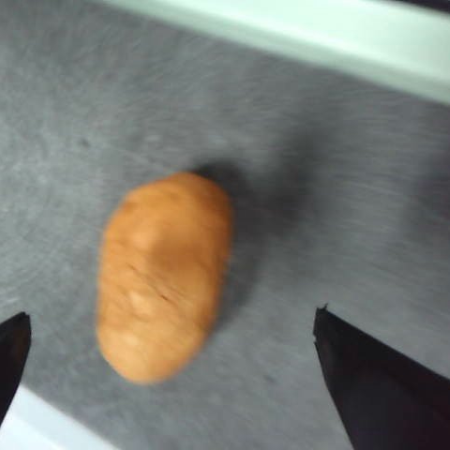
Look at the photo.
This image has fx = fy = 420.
Quick one: fingertip distance to the orange-brown potato located at (161,274)? In inches, please.
1.6
